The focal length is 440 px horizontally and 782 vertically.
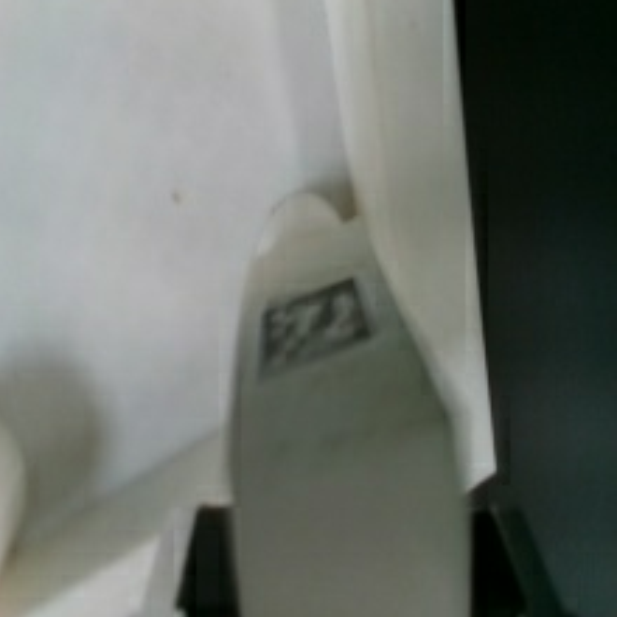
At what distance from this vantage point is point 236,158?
134 mm

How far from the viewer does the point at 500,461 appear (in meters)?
0.163

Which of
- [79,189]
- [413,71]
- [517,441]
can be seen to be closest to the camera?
[413,71]

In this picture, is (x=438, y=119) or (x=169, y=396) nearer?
(x=438, y=119)

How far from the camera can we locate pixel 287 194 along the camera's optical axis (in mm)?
137

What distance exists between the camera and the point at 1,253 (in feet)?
0.439

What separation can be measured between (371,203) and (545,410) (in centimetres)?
9.1

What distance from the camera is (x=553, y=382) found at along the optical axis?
6.27 inches

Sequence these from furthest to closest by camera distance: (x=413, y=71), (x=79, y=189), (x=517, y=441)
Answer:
(x=517, y=441) > (x=79, y=189) > (x=413, y=71)

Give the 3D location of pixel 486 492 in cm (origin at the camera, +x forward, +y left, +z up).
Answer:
(16.5, -6.6, -3.8)

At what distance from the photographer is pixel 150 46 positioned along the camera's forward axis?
4.98 inches

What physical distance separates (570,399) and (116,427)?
0.522ft

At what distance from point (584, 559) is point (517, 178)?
3.78 inches

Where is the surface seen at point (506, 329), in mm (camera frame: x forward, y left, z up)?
(154, -69, -4)

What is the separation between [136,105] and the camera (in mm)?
129

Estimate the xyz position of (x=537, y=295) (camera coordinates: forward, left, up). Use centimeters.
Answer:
(15.2, -7.9, 0.2)

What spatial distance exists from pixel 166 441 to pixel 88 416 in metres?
0.025

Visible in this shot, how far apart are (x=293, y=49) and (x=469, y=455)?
0.280ft

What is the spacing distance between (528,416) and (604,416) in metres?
0.030

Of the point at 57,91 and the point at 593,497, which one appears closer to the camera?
the point at 57,91

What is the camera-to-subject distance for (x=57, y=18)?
12.3 cm

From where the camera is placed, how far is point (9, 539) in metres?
0.145

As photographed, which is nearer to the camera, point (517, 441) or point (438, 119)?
point (438, 119)
